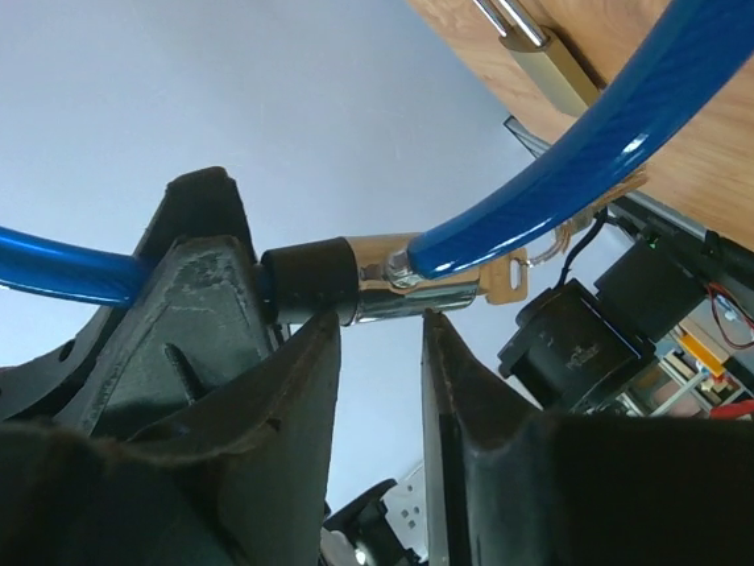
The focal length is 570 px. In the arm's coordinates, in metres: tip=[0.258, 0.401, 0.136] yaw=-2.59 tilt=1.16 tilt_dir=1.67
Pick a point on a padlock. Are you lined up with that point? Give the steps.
Padlock: at (541, 53)
Where the gripper would land if lowered vertically: (382, 308)
Gap right in the picture: about -0.001 m
Gap up in the picture: about -0.128 m (measured parallel to the ground, though from here the point appears above the landing spot)
Picture right, in the arm's axes = (cos(yaw), sin(yaw)) = (cos(-2.59), sin(-2.59)) = (-0.852, -0.524)
Picture up, in the arm's axes = (-sin(yaw), cos(yaw)) = (0.524, -0.852)
Move = gap right * picture right + gap up * picture up = -0.001 * (-0.852, -0.524) + (-0.128) * (0.524, -0.852) = (-0.066, 0.110) m
New position = tip + move = (0.258, 0.401) + (-0.066, 0.110) = (0.192, 0.511) m
Length of the move = sqrt((-0.066)^2 + 0.110^2) = 0.128 m
Lined up (within 0.02 m)? 0.128 >= 0.02, so no
